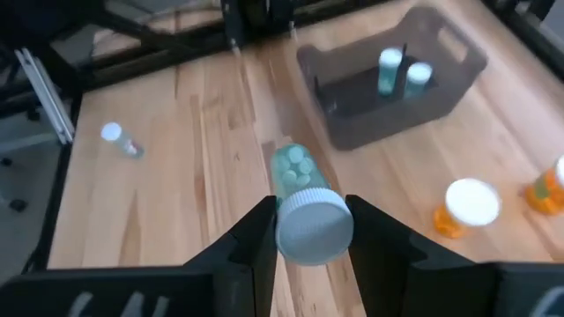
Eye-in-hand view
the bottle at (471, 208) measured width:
4.1 cm
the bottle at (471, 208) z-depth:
25.8 cm
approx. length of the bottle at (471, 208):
7.1 cm
